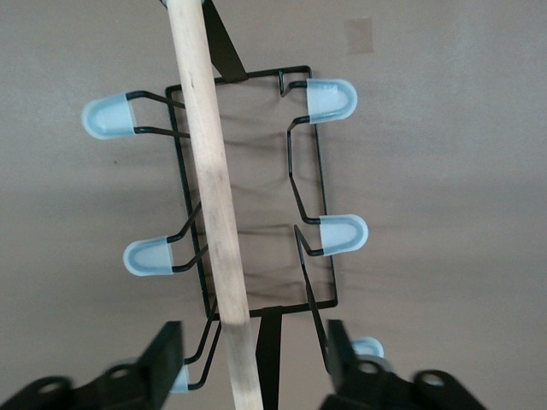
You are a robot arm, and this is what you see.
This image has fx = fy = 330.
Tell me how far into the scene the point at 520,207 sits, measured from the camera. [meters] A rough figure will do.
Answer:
0.31 meters.
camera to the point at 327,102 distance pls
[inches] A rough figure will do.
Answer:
6 inches.
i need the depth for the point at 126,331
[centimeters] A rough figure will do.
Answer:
35 centimeters.
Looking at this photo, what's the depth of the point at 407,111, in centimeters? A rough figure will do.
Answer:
30 centimeters.
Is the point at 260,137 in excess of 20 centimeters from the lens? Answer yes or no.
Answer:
Yes.
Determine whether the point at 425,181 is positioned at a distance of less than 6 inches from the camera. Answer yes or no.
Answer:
No.
